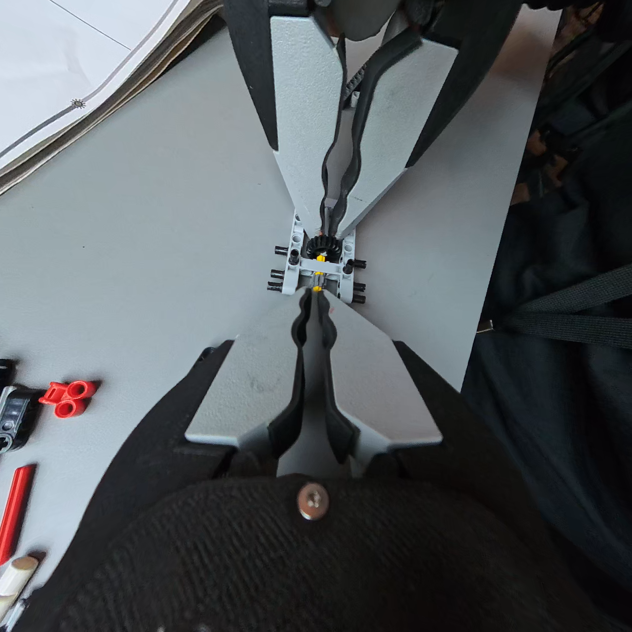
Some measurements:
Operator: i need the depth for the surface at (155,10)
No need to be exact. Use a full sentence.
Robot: The camera sees the surface at (155,10) at a depth of 16cm.
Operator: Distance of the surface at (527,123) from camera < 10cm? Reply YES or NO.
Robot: NO.
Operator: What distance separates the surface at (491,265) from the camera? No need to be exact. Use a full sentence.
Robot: The distance from the camera to the surface at (491,265) is 21cm.
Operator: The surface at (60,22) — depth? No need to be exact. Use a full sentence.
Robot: The distance from the camera to the surface at (60,22) is 15cm.
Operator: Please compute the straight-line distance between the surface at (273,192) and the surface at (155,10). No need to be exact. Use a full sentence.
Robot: Going straight from the surface at (273,192) to the surface at (155,10) covers 13cm.
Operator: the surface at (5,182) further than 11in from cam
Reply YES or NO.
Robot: NO.
